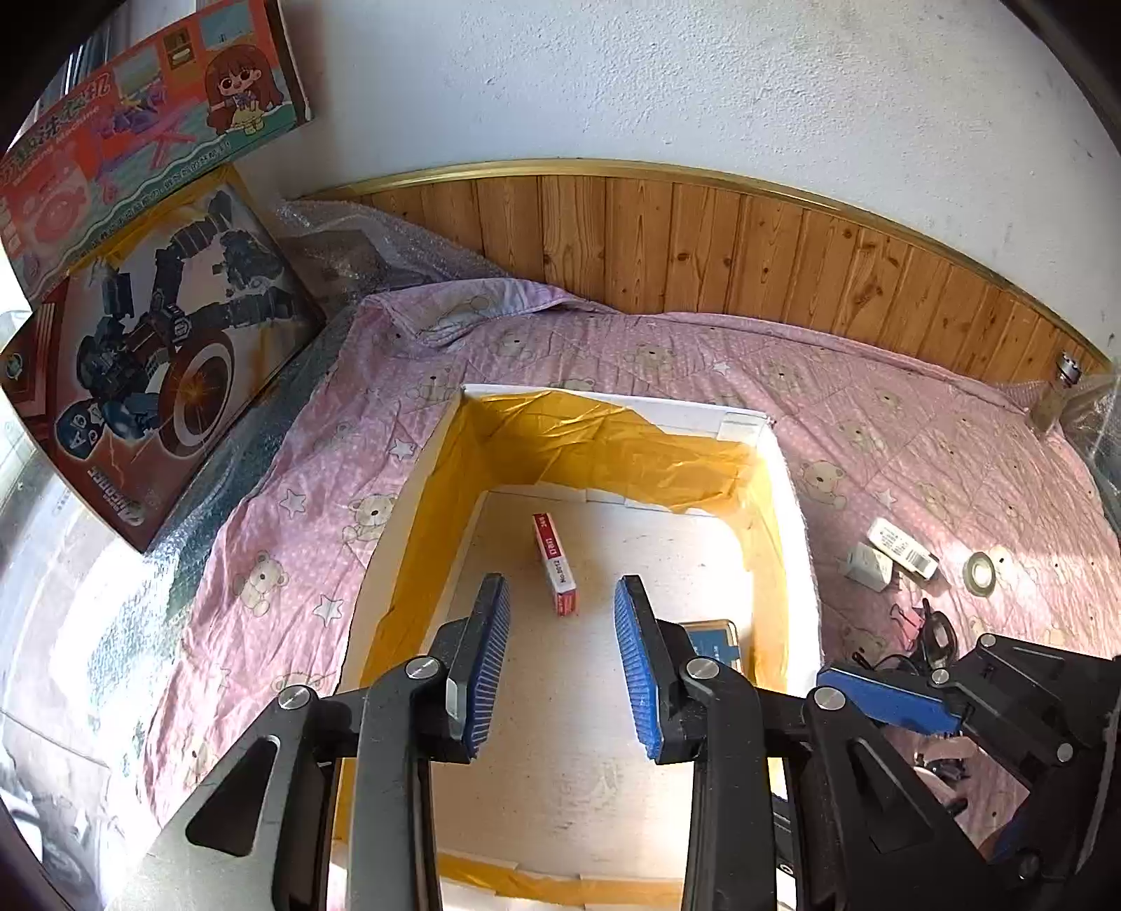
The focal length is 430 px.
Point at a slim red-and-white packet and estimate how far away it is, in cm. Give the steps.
Pixel: (558, 570)
Edge pixels: (542, 513), (570, 614)
Span in pixels = sqrt((570 - 542)^2 + (614 - 513)^2) = 105 px
Real span: about 7.8 cm
Depth = focal length * real span / span in pixels = 430 * 7.8 / 105 = 31.9 cm
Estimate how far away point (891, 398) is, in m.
0.482
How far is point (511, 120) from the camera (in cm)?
43.0
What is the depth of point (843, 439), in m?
0.424
